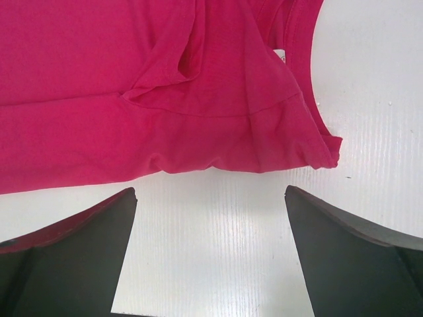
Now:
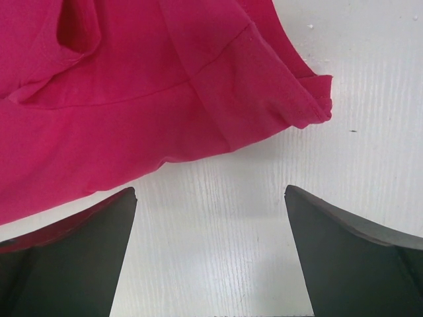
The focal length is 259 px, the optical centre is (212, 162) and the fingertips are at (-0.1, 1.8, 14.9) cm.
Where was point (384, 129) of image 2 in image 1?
[371, 178]
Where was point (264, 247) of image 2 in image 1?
[277, 264]
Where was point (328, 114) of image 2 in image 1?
[335, 163]
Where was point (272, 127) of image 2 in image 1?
[295, 162]
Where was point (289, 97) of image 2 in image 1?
[312, 145]
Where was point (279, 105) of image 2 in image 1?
[304, 148]
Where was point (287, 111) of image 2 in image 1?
[309, 154]
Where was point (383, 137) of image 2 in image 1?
[370, 183]
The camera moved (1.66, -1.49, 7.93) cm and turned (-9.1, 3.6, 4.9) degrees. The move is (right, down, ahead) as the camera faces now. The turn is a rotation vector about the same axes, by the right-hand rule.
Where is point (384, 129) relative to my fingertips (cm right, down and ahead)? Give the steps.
In image 1: (371, 178)
Lens distortion: small
Without the rotation = (371, 178) rotated by (9.1, -3.6, -4.9) degrees = (349, 124)
Shift in x = 349 - 384 = -35 px
Pixels from centre = 349 - 212 = 137 px
Depth = (focal length · move right - pixels from centre · move ahead) / shift = (259 · 1.66 - 137 · 7.93) / (-35) = (429.94 - 1086.41) / (-35) = -656.47 / (-35) = 18.8 cm
Right of the camera = (x - centre x) · depth / focal length = (384 - 212) · 18.8 / 259 = 12.5 cm
Down from the camera = (y - centre y) · depth / focal length = (129 - 162) · 18.8 / 259 = -2.4 cm
From the fingertips = (right, down, depth) - fingertips = (12.5, -2.4, 18.8) - (-0.1, 1.8, 14.9) = (12.6, -4.2, 3.9) cm
If I closed now, would that point be between the fingertips? no
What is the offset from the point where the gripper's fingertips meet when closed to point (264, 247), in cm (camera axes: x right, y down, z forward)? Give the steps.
In image 1: (277, 264)
Lens distortion: small
Without the rotation = (277, 264) rotated by (9.1, -3.6, -4.9) degrees = (264, 213)
Shift in y = 213 - 247 = -34 px
Pixels from centre = 213 - 162 = 51 px
Depth = (focal length · move down - pixels from centre · move ahead) / shift = (259 · (-1.49) - 51 · 7.93) / (-34) = (-385.91 - 404.43) / (-34) = -790.34 / (-34) = 23.2 cm
Right of the camera = (x - centre x) · depth / focal length = (264 - 212) · 23.2 / 259 = 4.7 cm
Down from the camera = (y - centre y) · depth / focal length = (247 - 162) · 23.2 / 259 = 7.6 cm
From the fingertips = (right, down, depth) - fingertips = (4.7, 7.6, 23.2) - (-0.1, 1.8, 14.9) = (4.8, 5.8, 8.3) cm
If I closed now, would that point be between the fingertips? no
